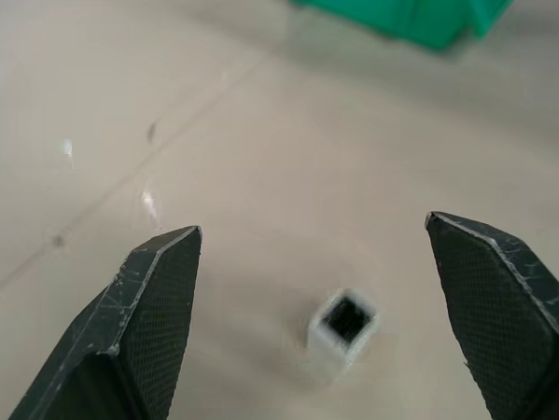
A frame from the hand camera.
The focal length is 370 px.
Please compute the straight-line distance between the spot at pixel (281, 344) and the white coupler seen at (343, 329). In centimeters, please. Format: JSON
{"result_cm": 2.8}
Checking: how far is the white coupler seen at (343, 329) from my camera right now? In centimeters, please. Format: JSON
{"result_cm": 12.2}
Check which of the spot at pixel (281, 344) and the spot at pixel (179, 113) is farther from the camera. Format: JSON
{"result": "spot at pixel (179, 113)"}
Give me the range from the camera to the spot at pixel (453, 35). In centimeters, please. Format: JSON
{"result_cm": 24.7}
Measure how far the spot at pixel (177, 129) and the spot at pixel (320, 385) are from each other. In centimeters, please. Format: JSON
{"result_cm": 17.4}
What distance is there between the spot at pixel (542, 275) and the spot at pixel (179, 113)? In centimeters, please. Format: JSON
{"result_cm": 22.5}
